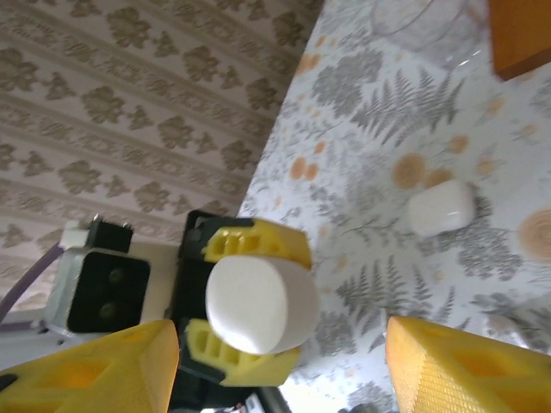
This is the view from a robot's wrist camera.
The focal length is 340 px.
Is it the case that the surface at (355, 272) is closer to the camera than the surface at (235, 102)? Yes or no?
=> Yes
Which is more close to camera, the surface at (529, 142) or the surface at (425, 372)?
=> The nearer one is the surface at (425, 372).
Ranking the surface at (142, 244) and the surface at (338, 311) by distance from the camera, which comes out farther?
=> the surface at (338, 311)
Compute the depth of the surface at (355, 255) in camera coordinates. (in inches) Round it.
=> The surface at (355, 255) sits about 16 in away.
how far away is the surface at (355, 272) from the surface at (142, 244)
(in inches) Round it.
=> About 10 in.
